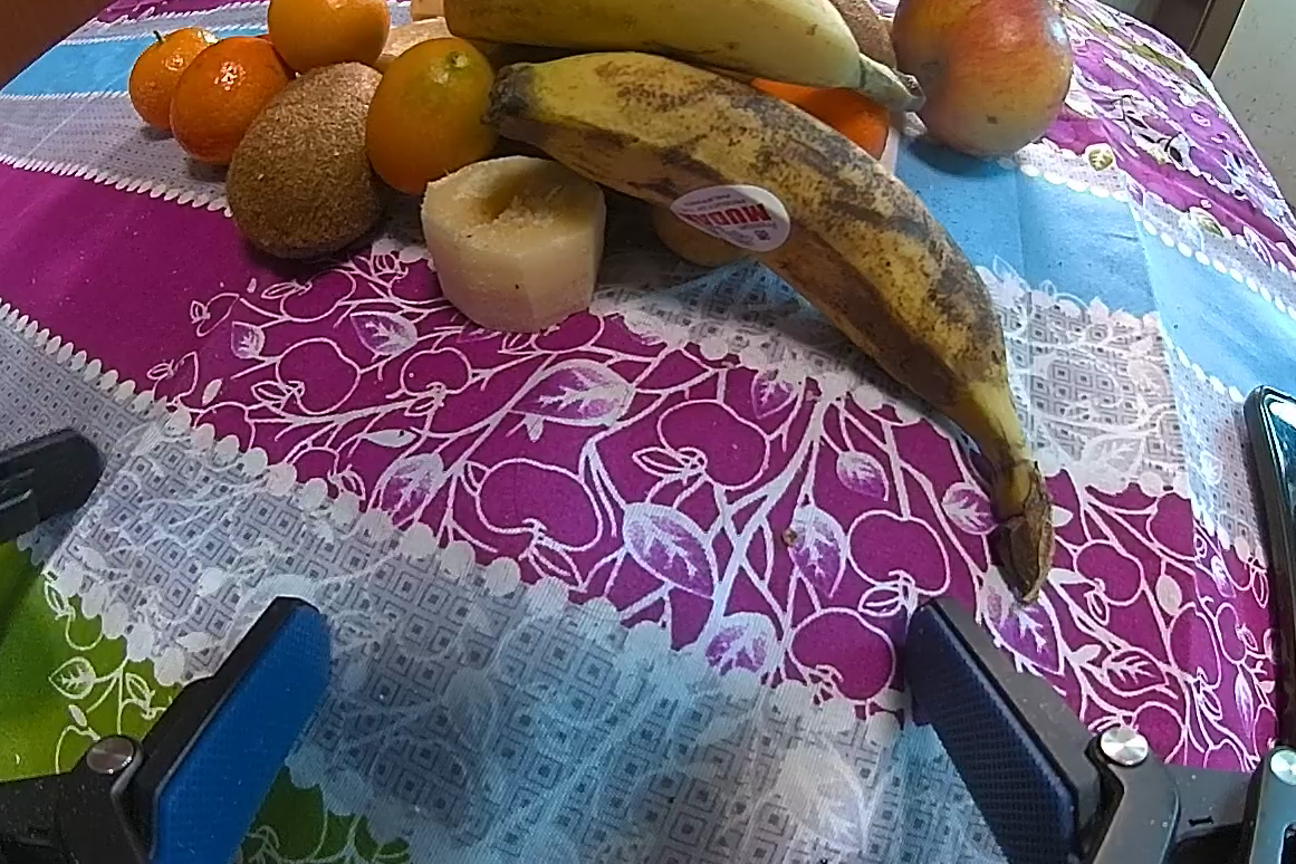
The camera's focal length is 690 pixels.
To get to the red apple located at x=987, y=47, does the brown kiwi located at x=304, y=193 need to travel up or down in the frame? up
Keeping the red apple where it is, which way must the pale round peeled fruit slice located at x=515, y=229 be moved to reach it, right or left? right
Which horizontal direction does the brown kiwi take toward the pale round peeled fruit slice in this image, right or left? right
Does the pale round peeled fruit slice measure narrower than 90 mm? yes
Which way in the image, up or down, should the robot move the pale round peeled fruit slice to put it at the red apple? up
